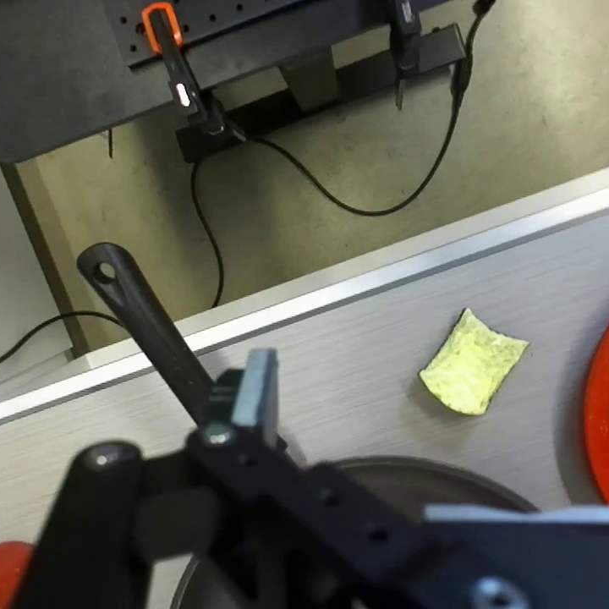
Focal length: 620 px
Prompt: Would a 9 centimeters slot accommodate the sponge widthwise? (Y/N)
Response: Y

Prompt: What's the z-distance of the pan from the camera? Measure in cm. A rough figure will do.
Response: around 46 centimeters

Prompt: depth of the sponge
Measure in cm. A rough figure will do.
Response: around 44 centimeters

